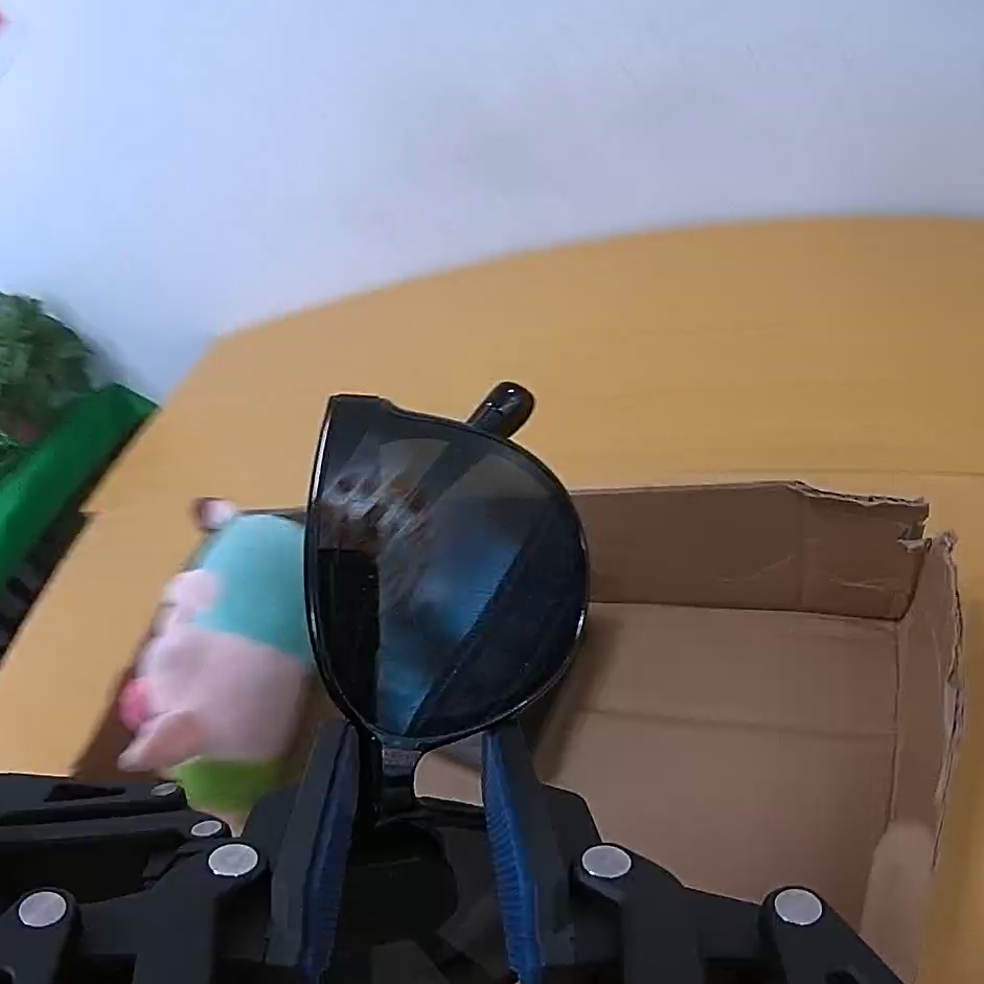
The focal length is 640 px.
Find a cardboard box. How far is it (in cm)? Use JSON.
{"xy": [758, 713], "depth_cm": 27.0}
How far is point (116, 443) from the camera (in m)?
1.197
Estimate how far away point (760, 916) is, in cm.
6.4
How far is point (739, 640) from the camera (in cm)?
29.7
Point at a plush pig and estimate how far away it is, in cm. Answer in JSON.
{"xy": [211, 700], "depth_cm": 33.4}
